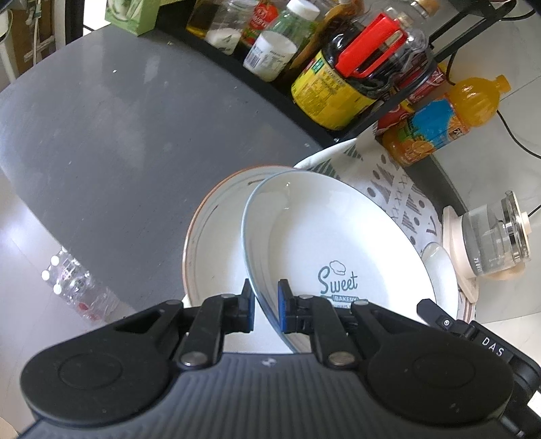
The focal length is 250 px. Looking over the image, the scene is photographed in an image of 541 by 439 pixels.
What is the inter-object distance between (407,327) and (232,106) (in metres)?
0.296

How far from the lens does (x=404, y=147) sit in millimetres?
385

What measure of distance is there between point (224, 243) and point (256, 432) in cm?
17.3

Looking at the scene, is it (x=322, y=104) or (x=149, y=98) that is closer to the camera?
(x=149, y=98)

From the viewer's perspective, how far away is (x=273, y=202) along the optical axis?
0.197 meters

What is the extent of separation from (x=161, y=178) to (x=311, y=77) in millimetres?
213

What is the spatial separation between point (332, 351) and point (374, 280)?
174mm

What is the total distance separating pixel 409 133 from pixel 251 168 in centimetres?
31.6

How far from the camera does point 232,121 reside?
0.280 meters

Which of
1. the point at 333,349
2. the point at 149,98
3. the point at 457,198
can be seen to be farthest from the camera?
the point at 457,198

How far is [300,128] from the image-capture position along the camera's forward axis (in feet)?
1.073

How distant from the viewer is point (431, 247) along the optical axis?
13.97 inches

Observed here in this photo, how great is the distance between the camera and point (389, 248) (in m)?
0.225

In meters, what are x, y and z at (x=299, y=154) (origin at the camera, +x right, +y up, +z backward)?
(0.040, 0.090, -0.312)

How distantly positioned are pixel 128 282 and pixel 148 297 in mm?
21

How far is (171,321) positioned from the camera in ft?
0.255

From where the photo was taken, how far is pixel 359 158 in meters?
0.362

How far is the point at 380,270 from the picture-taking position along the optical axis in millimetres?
222

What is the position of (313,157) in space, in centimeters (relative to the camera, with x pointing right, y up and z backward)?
(5.3, 7.9, -28.2)

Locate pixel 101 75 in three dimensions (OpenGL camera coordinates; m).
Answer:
(-0.201, 0.182, -0.214)

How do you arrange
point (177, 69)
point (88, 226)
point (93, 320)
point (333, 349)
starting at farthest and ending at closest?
point (93, 320) > point (177, 69) > point (88, 226) > point (333, 349)

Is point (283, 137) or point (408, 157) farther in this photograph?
point (408, 157)

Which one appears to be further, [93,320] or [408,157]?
[93,320]
